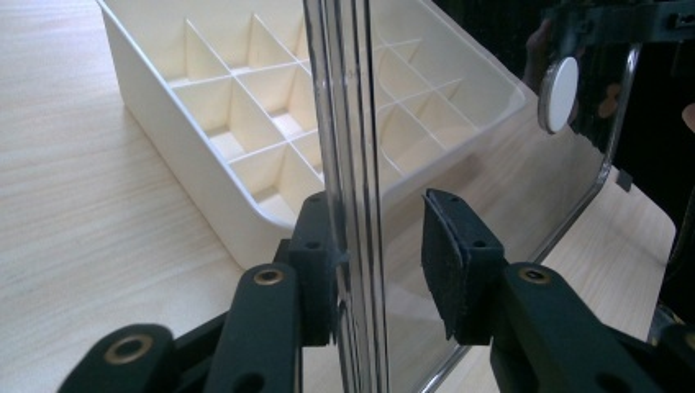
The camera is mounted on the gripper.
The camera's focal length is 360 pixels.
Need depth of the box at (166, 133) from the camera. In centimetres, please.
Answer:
20.8
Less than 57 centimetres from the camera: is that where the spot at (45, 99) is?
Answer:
Yes
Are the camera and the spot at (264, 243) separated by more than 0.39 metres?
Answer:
No
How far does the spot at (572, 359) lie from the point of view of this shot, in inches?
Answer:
2.0
